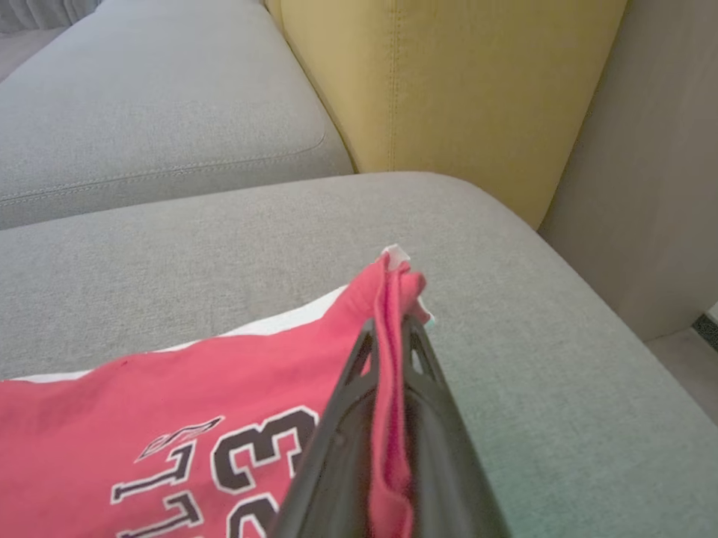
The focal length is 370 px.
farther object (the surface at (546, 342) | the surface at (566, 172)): The surface at (566, 172)
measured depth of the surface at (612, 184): 496 millimeters
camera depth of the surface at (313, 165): 492 millimeters
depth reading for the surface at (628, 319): 537 millimeters
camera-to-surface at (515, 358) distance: 197 millimeters
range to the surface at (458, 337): 205 millimeters
